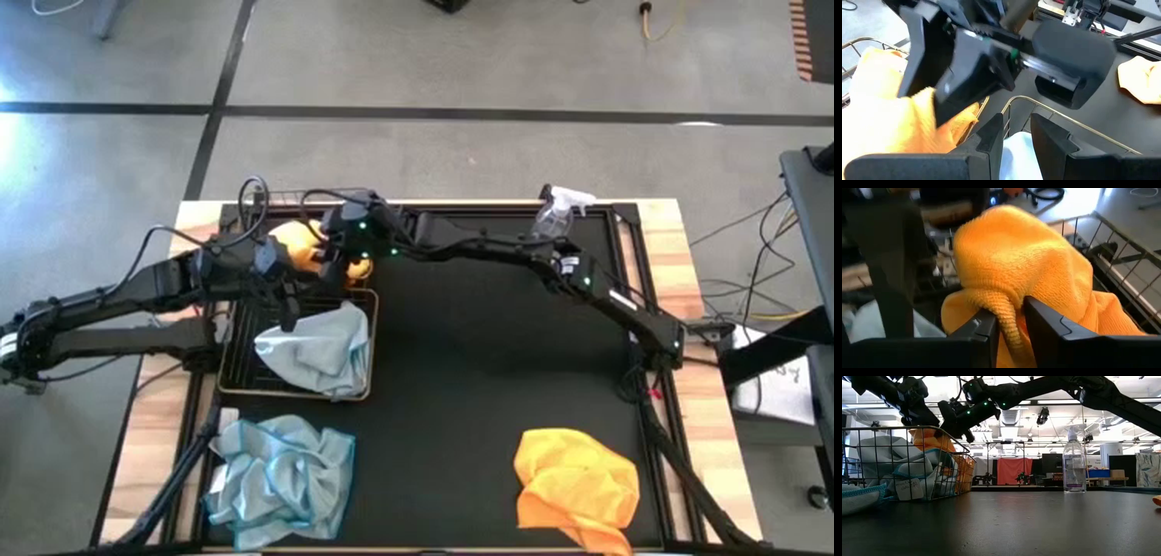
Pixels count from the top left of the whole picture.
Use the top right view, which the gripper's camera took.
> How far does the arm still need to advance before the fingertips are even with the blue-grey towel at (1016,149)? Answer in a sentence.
The blue-grey towel at (1016,149) lies ahead of the gripper tips, along the gripper axis, by 2.7 inches.
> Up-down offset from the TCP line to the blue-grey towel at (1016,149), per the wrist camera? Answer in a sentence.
Viewed through the wrist-mounted camera, the blue-grey towel at (1016,149) is displaced vertically from the gripper's boresight by 3.2 inches down.
